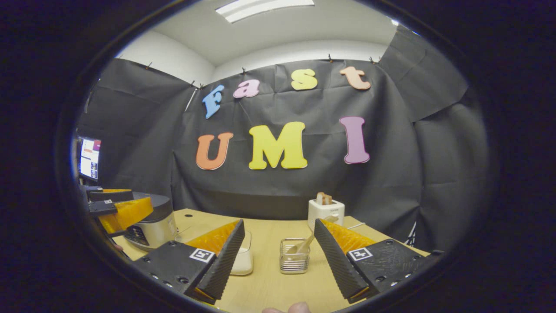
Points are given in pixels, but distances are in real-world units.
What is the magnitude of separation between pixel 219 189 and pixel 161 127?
845 millimetres

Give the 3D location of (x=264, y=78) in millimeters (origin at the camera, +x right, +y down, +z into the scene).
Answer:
(-105, -904, 1007)

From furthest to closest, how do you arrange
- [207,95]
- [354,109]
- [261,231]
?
[207,95], [354,109], [261,231]

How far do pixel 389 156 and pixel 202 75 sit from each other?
105.55 inches

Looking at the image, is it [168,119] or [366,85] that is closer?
[366,85]

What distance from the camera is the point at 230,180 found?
0.893 m

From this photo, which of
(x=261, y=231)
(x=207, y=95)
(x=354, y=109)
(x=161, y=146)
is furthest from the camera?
(x=207, y=95)

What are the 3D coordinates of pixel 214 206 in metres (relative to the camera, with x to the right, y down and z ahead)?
(-0.439, 0.301, 0.918)

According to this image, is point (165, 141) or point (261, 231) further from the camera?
point (165, 141)

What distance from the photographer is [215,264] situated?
0.061m

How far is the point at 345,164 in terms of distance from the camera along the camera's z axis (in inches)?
28.04

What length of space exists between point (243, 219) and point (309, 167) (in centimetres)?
53.2

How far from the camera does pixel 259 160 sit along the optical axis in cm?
86.4

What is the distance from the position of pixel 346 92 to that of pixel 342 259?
102.7 cm

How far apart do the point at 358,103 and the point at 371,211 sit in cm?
75.4

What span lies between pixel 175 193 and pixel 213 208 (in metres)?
0.438

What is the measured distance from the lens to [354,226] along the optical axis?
57.3 centimetres

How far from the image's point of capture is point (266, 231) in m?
0.623

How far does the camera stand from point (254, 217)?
0.840 metres

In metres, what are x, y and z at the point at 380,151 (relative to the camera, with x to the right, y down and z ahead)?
(0.595, -0.113, 0.655)

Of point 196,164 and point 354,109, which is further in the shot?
point 196,164

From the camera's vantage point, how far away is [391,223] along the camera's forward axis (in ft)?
1.865

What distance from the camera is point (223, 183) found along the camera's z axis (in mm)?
903
